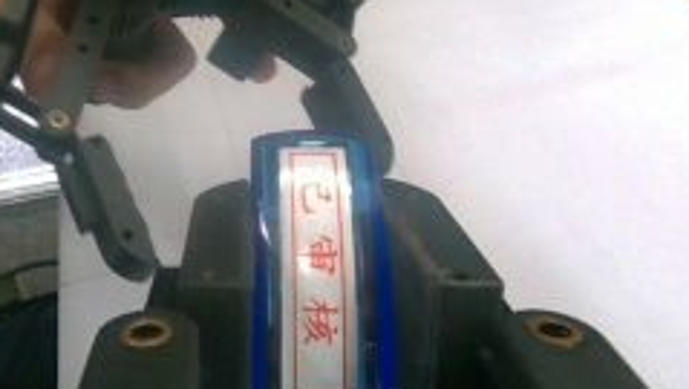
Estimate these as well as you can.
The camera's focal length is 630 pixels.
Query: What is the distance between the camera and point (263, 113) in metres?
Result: 0.412 metres
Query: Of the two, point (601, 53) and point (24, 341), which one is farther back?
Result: Point (601, 53)
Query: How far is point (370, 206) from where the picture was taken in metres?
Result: 0.095 metres
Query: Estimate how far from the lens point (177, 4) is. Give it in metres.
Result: 0.204 metres
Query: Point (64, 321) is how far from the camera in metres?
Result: 0.288 metres
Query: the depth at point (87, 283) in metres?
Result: 0.306 metres
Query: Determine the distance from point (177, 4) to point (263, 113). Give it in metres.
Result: 0.208 metres
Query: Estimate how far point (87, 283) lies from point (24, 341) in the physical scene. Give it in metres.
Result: 0.106 metres
